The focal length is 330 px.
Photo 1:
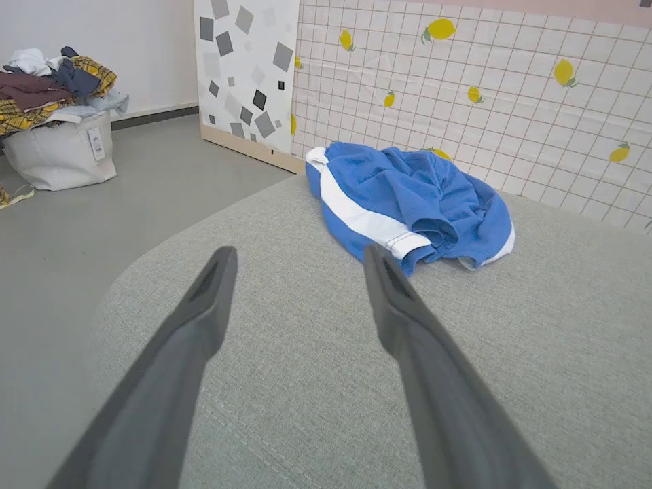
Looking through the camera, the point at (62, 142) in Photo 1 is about 37 inches away.
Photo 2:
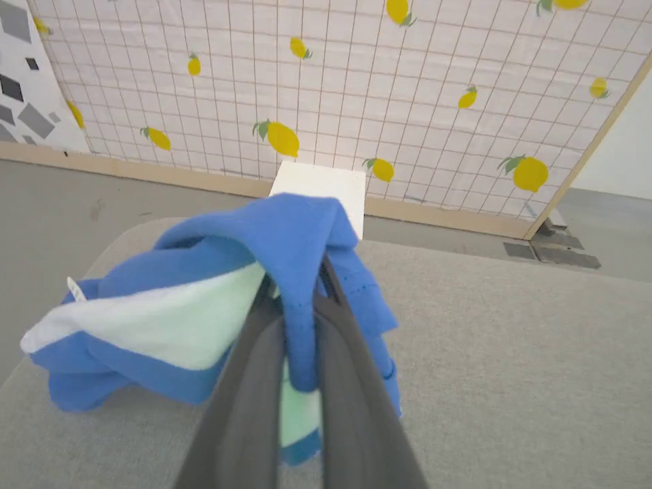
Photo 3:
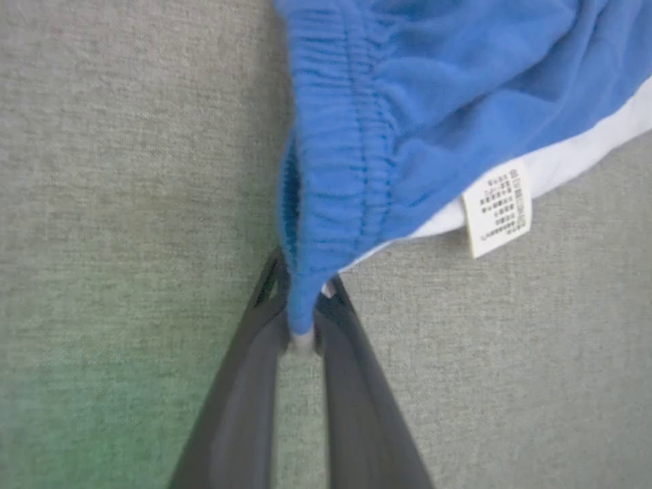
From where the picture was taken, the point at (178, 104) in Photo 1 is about 70 inches away.
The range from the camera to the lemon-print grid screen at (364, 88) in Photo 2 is 27 inches.
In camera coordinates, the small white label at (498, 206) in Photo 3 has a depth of 4 inches.
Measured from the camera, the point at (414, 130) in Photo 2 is 29 inches away.
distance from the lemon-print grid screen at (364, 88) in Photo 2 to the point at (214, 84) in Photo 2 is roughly 13 inches
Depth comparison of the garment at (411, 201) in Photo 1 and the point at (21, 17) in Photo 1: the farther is the point at (21, 17) in Photo 1.
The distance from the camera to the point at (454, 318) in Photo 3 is 5 inches.
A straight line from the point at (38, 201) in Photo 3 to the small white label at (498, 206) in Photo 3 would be 5 inches long.
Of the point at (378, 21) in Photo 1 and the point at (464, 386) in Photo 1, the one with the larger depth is the point at (378, 21) in Photo 1.
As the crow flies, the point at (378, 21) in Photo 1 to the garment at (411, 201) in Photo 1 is 33 inches.
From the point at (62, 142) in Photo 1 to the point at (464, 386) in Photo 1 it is 51 inches.
